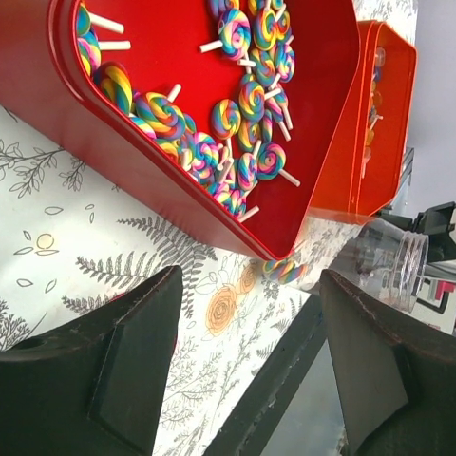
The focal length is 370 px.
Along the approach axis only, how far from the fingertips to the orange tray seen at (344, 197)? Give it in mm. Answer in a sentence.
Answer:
Counting only the direction the gripper points, the orange tray seen at (344, 197) is ahead of the jaw tips by 170 millimeters.
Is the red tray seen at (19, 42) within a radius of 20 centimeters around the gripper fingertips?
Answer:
Yes.
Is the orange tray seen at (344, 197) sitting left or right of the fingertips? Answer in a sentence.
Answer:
With the gripper as reference, the orange tray seen at (344, 197) sits to the right.
